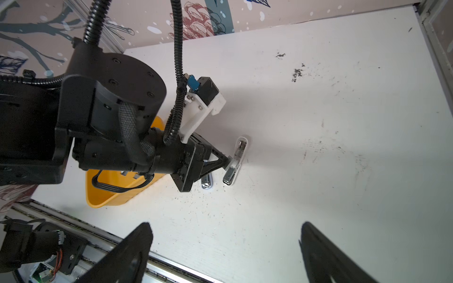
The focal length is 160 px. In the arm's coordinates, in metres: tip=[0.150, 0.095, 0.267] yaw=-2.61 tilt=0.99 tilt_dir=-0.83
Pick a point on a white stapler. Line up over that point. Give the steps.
White stapler: pixel (241, 146)
Spot straight below the gripper: (264, 229)
Offset right in the image ≈ -0.037 m
Offset up in the image ≈ 0.174 m
Image right, in the arm's axes = (cos(yaw), sin(yaw)) = (cos(-2.61), sin(-2.61)) = (-0.862, -0.507)
Image up, in the arm's axes = (-sin(yaw), cos(yaw)) = (0.507, -0.862)
Move = offset right × image right + offset up × image up = -0.037 × (-0.862, -0.507) + 0.174 × (0.507, -0.862) = (0.120, -0.131) m
Target = tip + move = (0.150, 0.095) + (0.120, -0.131) = (0.270, -0.036) m
Length of the move = √(0.120² + (-0.131)²) = 0.178 m
Lined up before the move (within 0.02 m)? 0.178 ≥ 0.02, so no
